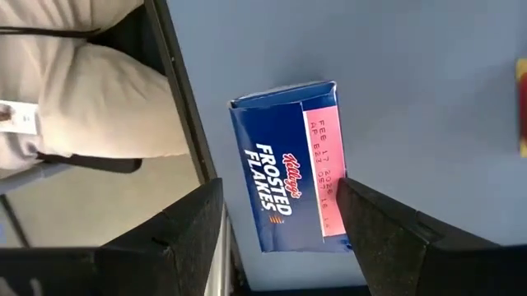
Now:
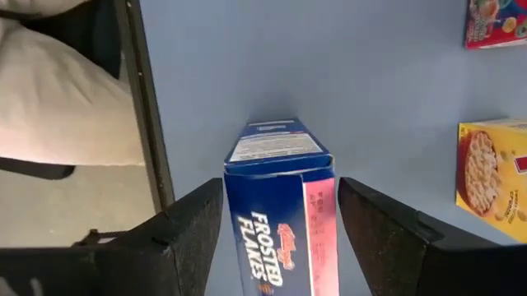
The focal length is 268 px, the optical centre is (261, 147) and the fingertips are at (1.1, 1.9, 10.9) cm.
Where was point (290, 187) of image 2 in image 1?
[291, 117]
